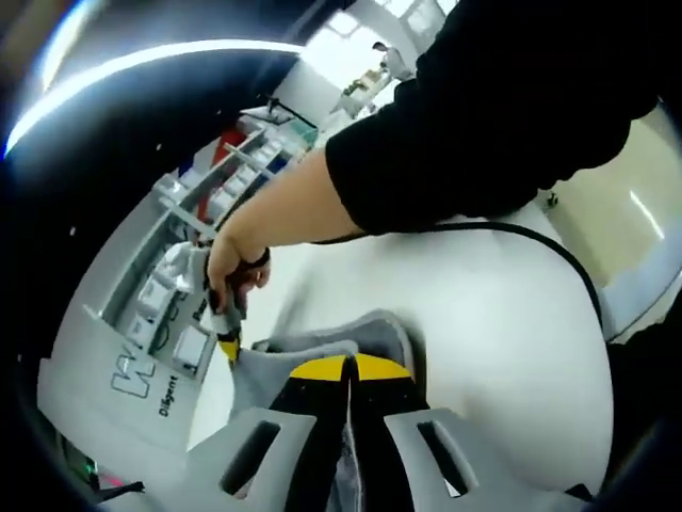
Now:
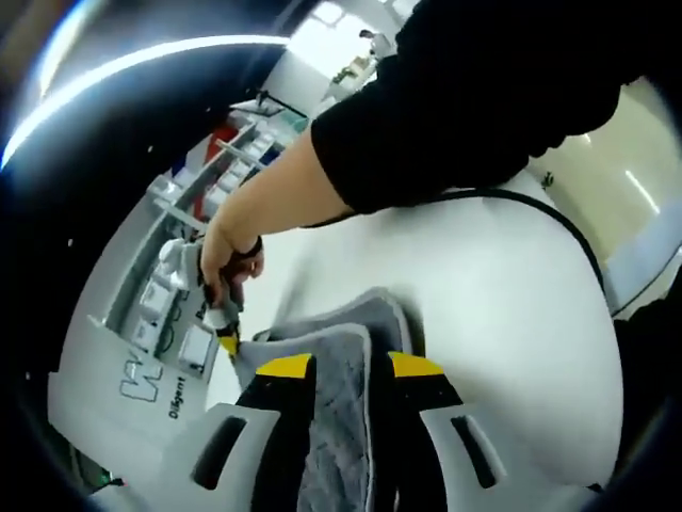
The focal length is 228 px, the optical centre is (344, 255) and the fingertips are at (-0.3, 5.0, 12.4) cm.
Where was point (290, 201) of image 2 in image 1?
[300, 216]
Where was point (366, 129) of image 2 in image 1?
[383, 152]
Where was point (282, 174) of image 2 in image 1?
[295, 190]
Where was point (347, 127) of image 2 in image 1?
[365, 148]
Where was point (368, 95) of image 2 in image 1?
[383, 118]
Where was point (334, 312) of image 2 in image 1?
[336, 329]
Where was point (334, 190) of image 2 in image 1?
[344, 210]
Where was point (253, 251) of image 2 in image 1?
[260, 261]
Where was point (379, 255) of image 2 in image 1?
[383, 276]
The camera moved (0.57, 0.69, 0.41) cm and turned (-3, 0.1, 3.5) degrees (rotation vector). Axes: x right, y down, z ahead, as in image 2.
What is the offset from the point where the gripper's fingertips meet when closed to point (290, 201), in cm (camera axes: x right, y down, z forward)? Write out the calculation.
Match in image 1: (300, 216)
Lens distortion: small
With the camera's turn undone = (300, 216) rotated by (3, -0.1, -3.5) degrees = (296, 206)
Parallax in x = 296 - 290 = 6 px, too small to triangulate
Depth by eye ≈ 20.4 cm
Right of the camera ≈ -5.1 cm
Down from the camera ≈ -5.1 cm
Offset = (right, down, depth) - fingertips = (-5.1, -5.1, 20.4) - (-0.3, 5.0, 12.4) = (-4.8, -10.1, 8.0) cm
Between the fingers? no
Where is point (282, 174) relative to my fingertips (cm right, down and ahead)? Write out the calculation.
Match in image 1: (295, 190)
Lens distortion: small
With the camera's turn undone = (295, 190) rotated by (3, -0.1, -3.5) degrees = (289, 180)
Parallax in x = 289 - 282 = 7 px, too small to triangulate
Depth by eye ≈ 19.4 cm
Right of the camera ≈ -5.6 cm
Down from the camera ≈ -7.4 cm
Offset = (right, down, depth) - fingertips = (-5.6, -7.4, 19.4) - (-0.3, 5.0, 12.4) = (-5.3, -12.4, 7.0) cm
Between the fingers? no
